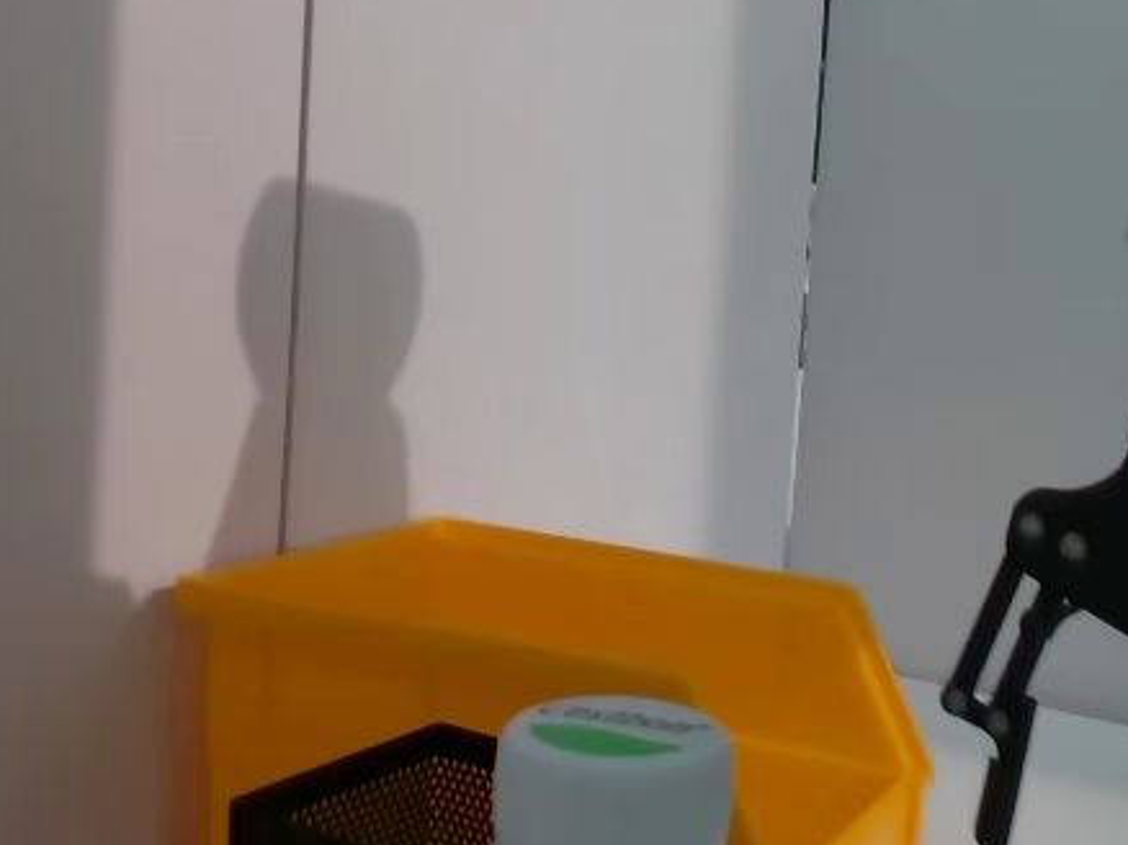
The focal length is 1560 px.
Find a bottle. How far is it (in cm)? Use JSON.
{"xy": [614, 784], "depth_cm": 20.2}
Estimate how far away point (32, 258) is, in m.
0.462
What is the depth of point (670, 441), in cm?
81.3
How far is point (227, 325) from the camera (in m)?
0.532
